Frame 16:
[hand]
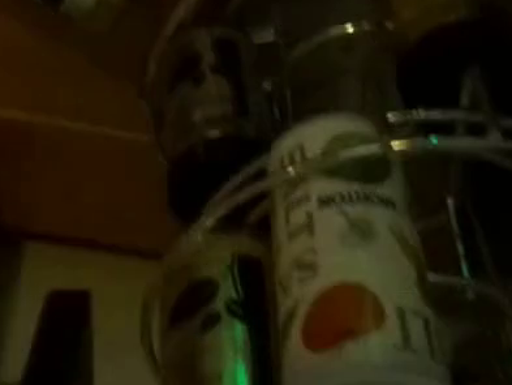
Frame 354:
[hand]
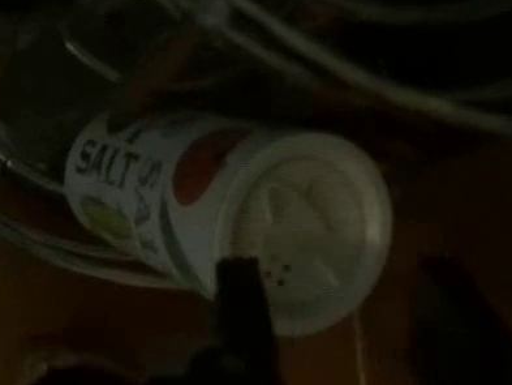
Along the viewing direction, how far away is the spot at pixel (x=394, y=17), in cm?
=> 15.9
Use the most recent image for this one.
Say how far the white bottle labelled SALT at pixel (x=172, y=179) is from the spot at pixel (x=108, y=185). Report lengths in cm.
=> 3.2
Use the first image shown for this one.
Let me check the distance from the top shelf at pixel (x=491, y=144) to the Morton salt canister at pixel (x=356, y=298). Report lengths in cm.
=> 7.4
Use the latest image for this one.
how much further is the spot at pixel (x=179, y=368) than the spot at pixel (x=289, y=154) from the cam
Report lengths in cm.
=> 10.2
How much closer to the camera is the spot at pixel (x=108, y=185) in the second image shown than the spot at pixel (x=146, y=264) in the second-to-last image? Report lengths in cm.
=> 33.1
